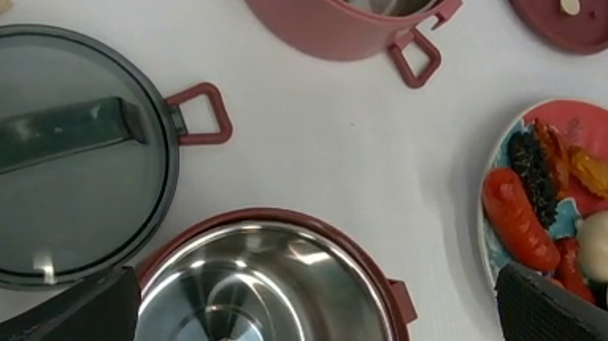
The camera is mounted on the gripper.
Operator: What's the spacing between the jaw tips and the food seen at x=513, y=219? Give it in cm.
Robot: 29.9
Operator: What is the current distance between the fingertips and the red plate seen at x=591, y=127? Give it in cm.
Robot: 41.9
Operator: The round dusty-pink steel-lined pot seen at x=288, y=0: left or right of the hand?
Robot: left
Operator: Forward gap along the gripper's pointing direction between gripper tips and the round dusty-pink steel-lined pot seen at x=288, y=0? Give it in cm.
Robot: 25.5
